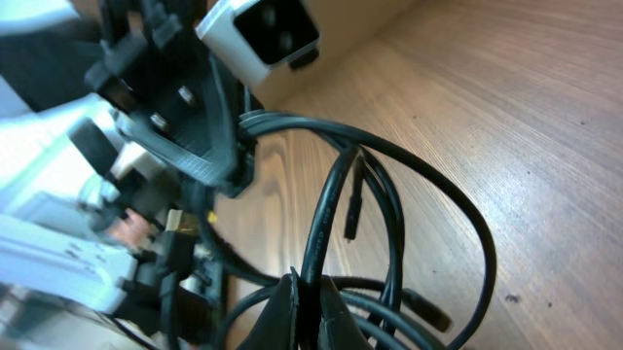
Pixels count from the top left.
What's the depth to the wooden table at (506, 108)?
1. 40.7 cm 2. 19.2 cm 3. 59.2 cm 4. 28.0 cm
1. 40.7 cm
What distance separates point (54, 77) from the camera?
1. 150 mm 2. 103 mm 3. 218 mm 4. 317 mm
3. 218 mm
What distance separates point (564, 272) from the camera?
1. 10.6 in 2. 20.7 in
1. 10.6 in
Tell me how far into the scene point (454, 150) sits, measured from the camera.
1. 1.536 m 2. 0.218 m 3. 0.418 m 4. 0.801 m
3. 0.418 m
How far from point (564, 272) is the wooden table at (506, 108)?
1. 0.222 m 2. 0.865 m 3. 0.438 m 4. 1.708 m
1. 0.222 m
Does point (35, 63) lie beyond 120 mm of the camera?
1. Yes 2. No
1. Yes
